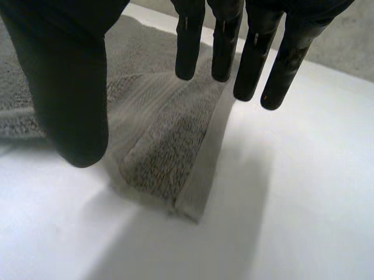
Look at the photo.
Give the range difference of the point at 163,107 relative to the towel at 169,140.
Around 38 mm, I think.
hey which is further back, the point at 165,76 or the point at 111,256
The point at 165,76 is further away.
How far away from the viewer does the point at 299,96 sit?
It's roughly 354 mm from the lens.
